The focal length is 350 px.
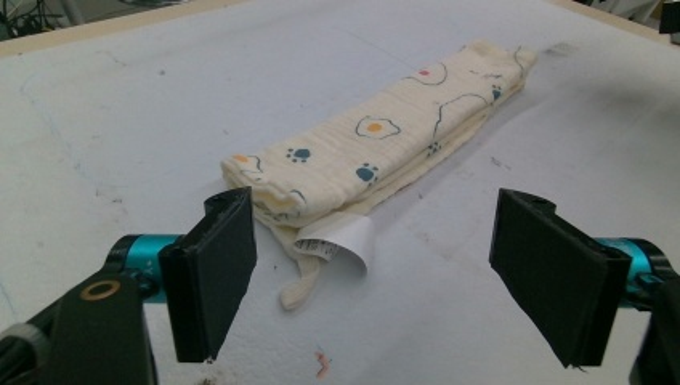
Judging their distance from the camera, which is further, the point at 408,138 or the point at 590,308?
the point at 408,138

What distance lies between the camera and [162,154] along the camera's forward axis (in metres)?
0.235

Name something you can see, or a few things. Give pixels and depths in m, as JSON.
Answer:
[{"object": "cloth", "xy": [377, 145], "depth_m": 0.223}]

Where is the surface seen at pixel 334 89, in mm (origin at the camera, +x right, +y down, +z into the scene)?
(-4, -91, 309)

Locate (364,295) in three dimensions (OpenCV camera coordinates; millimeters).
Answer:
(14, 54, 178)

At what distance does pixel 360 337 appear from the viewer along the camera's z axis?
0.536 ft

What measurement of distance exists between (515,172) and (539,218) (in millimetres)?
197

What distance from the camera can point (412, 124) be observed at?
9.52 inches

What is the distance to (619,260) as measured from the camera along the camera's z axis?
6.4cm

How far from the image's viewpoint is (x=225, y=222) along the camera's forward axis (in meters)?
0.081

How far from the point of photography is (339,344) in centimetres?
16.1

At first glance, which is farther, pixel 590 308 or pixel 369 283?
pixel 369 283

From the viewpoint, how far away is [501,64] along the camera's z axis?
1.028ft

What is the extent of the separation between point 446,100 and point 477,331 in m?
0.170

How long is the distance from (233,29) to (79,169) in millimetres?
224

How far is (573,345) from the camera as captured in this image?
0.228 feet

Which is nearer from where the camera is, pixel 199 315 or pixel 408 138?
pixel 199 315

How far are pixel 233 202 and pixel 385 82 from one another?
0.265 m
